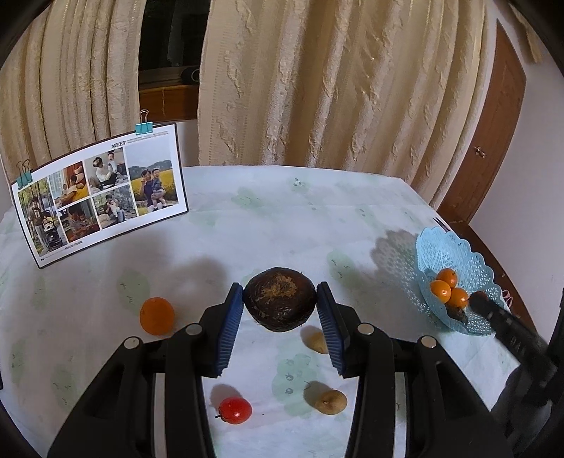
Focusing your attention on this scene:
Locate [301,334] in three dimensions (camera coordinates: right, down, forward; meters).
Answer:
(0.023, 0.108, 0.212)

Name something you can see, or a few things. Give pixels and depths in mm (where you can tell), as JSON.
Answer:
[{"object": "dark brown avocado", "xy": [279, 303], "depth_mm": 108}, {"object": "wooden door", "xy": [494, 141]}, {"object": "red tomato", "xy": [234, 409], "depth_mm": 128}, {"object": "clipped photo board", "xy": [102, 190], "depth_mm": 225}, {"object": "basket", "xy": [444, 247], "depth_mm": 318}, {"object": "white patterned tablecloth", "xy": [282, 218], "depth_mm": 348}]

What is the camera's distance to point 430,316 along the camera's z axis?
0.24 metres

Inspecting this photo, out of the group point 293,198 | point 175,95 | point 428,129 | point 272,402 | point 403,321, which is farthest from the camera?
point 428,129

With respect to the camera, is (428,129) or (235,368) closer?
(235,368)

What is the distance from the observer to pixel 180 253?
0.869 feet

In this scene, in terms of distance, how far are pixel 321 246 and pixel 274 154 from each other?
1.213ft

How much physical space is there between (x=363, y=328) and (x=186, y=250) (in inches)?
9.92

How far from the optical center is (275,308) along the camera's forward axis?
106 mm

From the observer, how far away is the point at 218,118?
1.767ft

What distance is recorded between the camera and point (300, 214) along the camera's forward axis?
364 mm

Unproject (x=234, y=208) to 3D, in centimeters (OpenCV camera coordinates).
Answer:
(-7.4, -4.0, 35.1)

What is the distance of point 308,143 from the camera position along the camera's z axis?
60.5 cm

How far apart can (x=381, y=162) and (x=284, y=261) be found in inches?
28.63

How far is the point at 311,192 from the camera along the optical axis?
421 mm

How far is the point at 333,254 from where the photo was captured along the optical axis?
0.31m

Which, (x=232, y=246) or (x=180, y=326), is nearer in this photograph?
(x=180, y=326)

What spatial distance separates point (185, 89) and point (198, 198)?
0.40 metres
